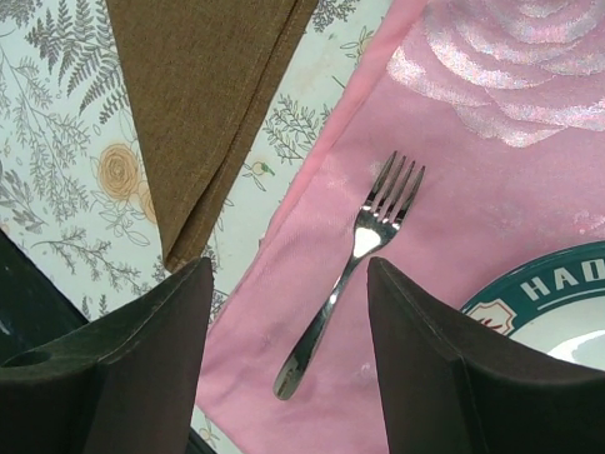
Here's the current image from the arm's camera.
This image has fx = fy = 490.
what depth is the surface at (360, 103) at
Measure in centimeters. About 25.0 cm
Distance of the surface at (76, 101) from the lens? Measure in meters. About 0.349 m
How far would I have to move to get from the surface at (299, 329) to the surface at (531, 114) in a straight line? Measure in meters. About 0.165 m
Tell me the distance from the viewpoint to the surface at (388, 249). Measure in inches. About 10.3 in
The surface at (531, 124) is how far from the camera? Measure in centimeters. About 22.4 cm
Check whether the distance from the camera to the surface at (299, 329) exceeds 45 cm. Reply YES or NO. NO
